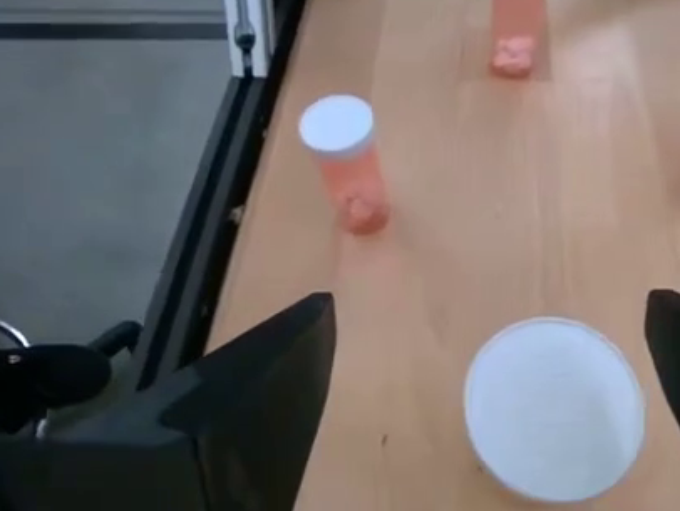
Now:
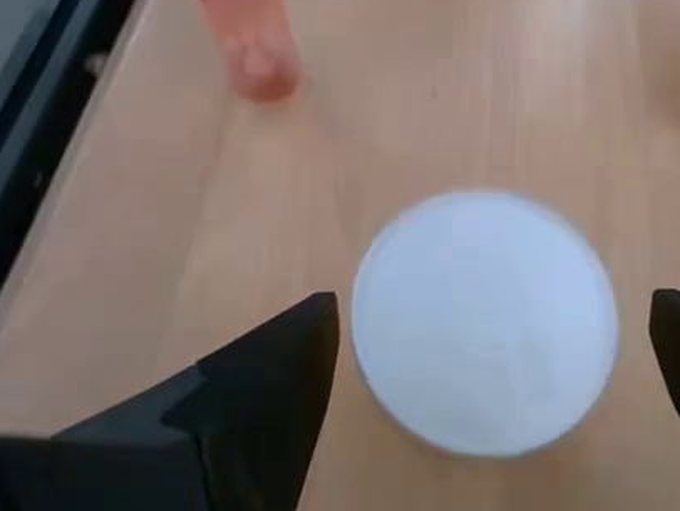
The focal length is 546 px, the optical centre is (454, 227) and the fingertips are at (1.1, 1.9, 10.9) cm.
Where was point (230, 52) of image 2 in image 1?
[339, 202]
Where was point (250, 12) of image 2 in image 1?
[356, 178]
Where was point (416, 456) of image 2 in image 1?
out of view
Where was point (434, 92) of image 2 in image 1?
[494, 214]
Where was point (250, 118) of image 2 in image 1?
[353, 249]
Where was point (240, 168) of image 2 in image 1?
[351, 290]
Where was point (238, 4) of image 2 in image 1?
[348, 176]
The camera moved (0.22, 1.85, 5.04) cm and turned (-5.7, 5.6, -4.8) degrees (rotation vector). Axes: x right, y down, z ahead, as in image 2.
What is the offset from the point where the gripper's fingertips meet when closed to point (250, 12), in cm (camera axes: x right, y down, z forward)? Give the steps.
Same point in image 1: (356, 178)
Lens distortion: small
Without the rotation = (356, 178) rotated by (5.7, -5.6, 4.8) degrees = (305, 110)
Shift in y = 110 − 12 = 98 px
Pixels from centre = 110 − 227 = -117 px
Depth = (focal length × move down − pixels from centre × move ahead) / shift = (546 × 1.85 − (-117) × 5.04) / 98 = (1010.1 − (-589.68)) / 98 = 1599.78 / 98 = 16.3 cm
Right of the camera = (x − centre x) × depth / focal length = (250 − 454) × 16.3 / 546 = -6.1 cm
Down from the camera = (y − centre y) × depth / focal length = (12 − 227) × 16.3 / 546 = -6.4 cm
From the fingertips = (right, down, depth) − fingertips = (-6.1, -6.4, 16.3) − (1.1, 1.9, 10.9) = (-7.2, -8.3, 5.4) cm
Between the fingers? no
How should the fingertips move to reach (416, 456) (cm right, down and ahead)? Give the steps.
Same point in image 1: out of view, so can't triangulate
Estimated depth ≈ 14.2 cm
Right of the camera = (x − centre x) × depth / focal length = (416 − 454) × 14.2 / 546 = -1.0 cm
Down from the camera = (y − centre y) × depth / focal length = (456 − 227) × 14.2 / 546 = 6.0 cm
From the fingertips = (right, down, depth) − fingertips = (-1.0, 6.0, 14.2) − (1.1, 1.9, 10.9) = (-2.1, 4.1, 3.3) cm
Between the fingers? no
